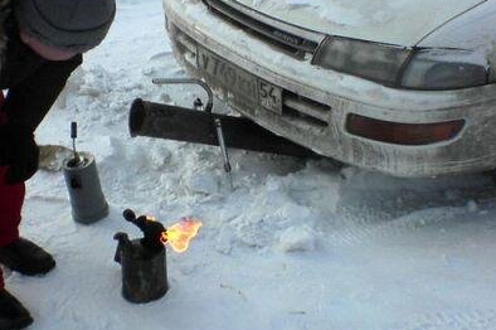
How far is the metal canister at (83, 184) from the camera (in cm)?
271.9
